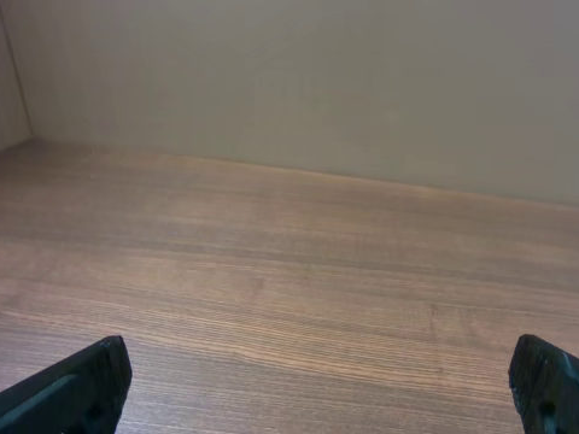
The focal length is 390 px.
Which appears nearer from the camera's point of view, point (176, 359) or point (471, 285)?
point (176, 359)

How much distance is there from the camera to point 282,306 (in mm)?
360

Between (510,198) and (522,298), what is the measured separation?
0.26m

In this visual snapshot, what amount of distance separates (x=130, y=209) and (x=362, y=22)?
0.39 metres

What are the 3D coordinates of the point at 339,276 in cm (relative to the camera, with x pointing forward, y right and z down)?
(40.2, 5.2, 6.2)

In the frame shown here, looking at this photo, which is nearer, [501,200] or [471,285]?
[471,285]

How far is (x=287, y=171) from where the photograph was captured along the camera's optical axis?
0.62m

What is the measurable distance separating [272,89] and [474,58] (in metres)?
0.29

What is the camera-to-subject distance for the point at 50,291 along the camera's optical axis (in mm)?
365

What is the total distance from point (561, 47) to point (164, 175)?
1.882 feet

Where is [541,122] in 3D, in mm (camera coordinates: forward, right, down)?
(533, 363, -137)

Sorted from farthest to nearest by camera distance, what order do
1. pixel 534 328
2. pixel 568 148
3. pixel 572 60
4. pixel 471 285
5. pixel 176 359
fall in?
pixel 568 148, pixel 572 60, pixel 471 285, pixel 534 328, pixel 176 359

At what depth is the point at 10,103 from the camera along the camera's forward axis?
645 millimetres

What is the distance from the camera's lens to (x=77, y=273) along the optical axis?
15.34 inches

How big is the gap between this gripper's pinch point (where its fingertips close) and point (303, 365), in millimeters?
223

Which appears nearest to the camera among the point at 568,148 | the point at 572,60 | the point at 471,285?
the point at 471,285

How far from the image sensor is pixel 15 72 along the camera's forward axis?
64.4 centimetres

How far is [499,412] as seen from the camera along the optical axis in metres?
0.27

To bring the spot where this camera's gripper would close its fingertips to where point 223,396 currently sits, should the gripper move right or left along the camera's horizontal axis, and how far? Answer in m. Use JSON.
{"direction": "left", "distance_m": 0.053}

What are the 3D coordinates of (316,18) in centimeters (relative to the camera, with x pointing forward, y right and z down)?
(52.7, 3.7, -26.9)

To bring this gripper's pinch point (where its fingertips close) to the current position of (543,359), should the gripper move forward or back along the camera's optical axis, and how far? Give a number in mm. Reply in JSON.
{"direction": "back", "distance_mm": 17}

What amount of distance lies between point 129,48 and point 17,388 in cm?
62.4

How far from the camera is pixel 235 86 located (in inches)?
23.38

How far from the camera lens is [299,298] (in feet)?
1.22

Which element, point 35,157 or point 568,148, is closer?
point 568,148

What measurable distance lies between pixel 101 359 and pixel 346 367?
9.74 inches

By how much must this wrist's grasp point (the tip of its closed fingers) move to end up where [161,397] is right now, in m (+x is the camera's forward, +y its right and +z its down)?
(0.182, -0.096, 0.091)
